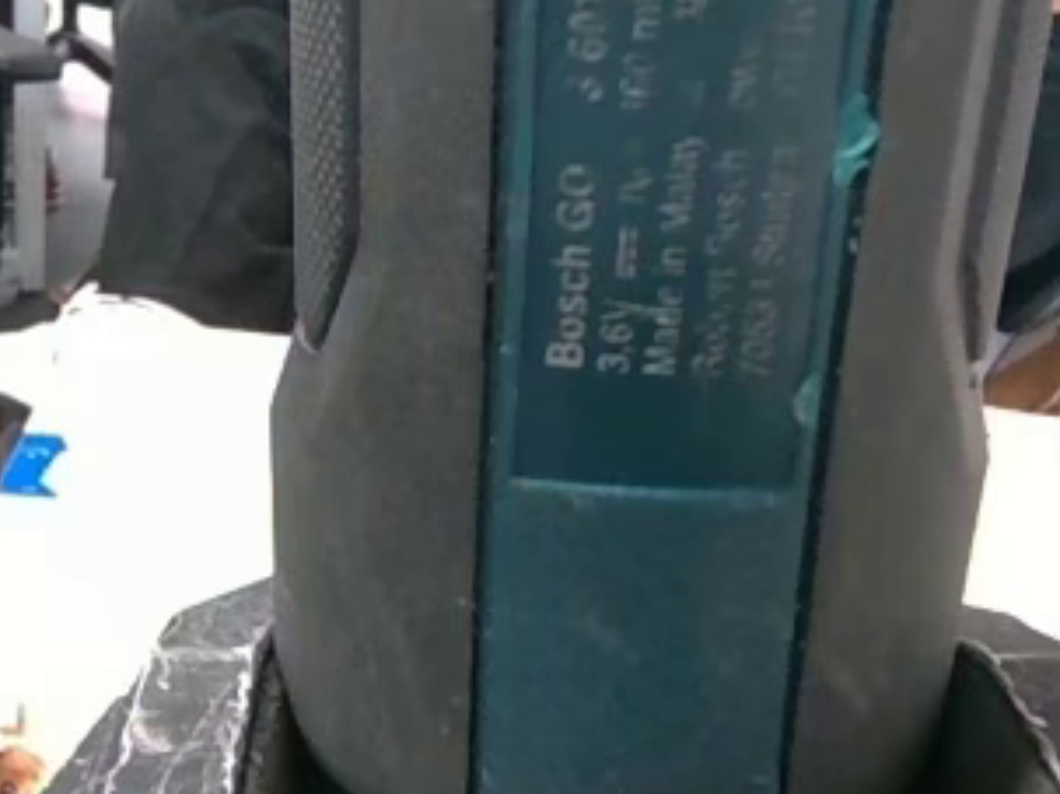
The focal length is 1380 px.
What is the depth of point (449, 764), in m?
0.067
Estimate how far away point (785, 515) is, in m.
0.062
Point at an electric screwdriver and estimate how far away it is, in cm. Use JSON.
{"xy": [659, 155], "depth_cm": 5.8}
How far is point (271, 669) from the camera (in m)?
0.076
